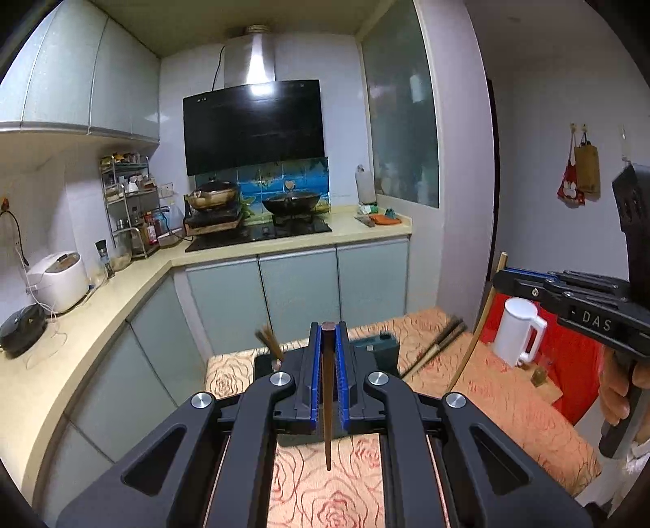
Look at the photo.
- How far is it from the table at pixel (508, 410) over to the spot at (153, 284)?
a: 176.4 centimeters
b: 116.8 centimeters
- b
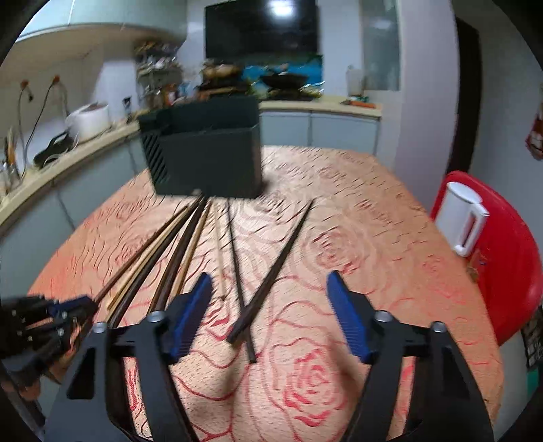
- How far is it from the spot at (284, 342) over to the spot at (261, 385)?
a: 0.6 centimeters
b: 4.2 centimeters
c: 1.1 centimeters
d: 2.2 centimeters
- b
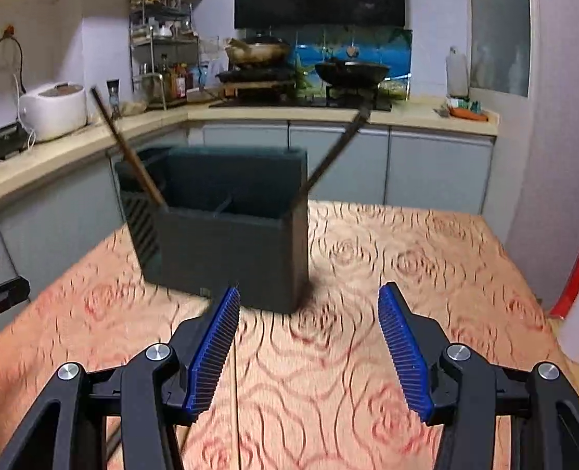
- How far is it from the thin stick at pixel (235, 417) over to the dark utensil at pixel (338, 146)?
a: 13.0 centimeters
b: 22.6 centimeters
c: 39.3 centimeters
- b
